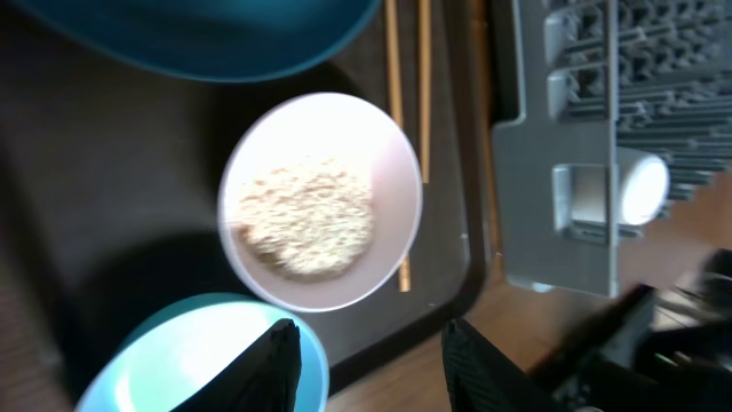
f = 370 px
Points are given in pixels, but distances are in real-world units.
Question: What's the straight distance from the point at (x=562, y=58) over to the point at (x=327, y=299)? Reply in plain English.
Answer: Best guess: 0.238 meters.

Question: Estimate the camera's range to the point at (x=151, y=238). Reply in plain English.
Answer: About 0.199 meters.

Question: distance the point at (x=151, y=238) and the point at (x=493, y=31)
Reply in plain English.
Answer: Straight line: 0.295 meters.

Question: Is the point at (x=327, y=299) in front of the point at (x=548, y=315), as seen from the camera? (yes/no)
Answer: yes

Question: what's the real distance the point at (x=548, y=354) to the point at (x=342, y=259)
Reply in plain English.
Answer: 0.337 meters or so.

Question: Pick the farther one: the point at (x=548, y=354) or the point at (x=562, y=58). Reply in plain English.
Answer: The point at (x=548, y=354) is deeper.

